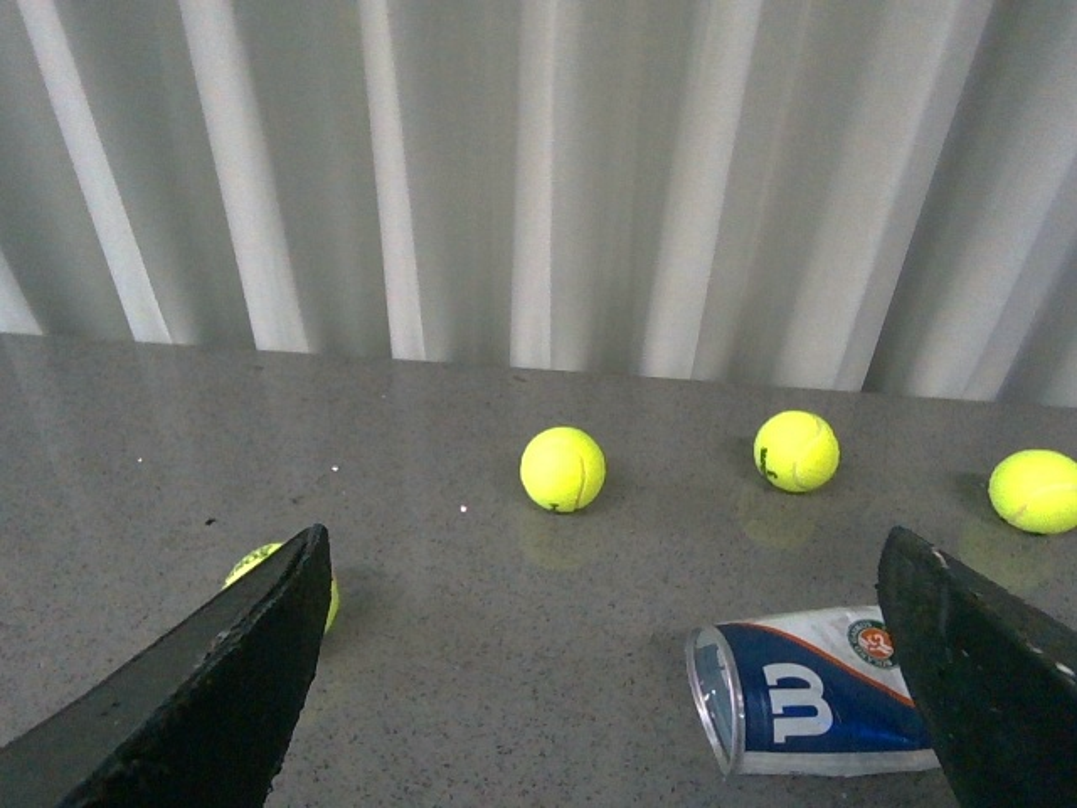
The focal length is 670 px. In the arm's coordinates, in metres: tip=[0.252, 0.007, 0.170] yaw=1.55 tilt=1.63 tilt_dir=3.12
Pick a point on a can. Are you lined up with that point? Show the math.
Can: at (810, 697)
Where the gripper would land if lowered vertically: below the picture
Offset right in the picture ~ 0.135 m
Offset up in the picture ~ 0.157 m
Picture right, in the arm's axes = (cos(yaw), sin(yaw)) = (cos(1.55), sin(1.55)) = (0.021, 1.000)
Picture up, in the arm's axes = (-sin(yaw), cos(yaw)) = (-1.000, 0.021)
Move = offset right * picture right + offset up * picture up = 0.135 * (0.021, 1.000) + 0.157 * (-1.000, 0.021) = (-0.154, 0.138) m
Goal = tip + move = (0.252, 0.007) + (-0.154, 0.138) = (0.098, 0.145) m
Distance to move = sqrt((-0.154)**2 + 0.138**2) = 0.207 m
Lined up (within 0.02 m)? 0.207 >= 0.02, so no
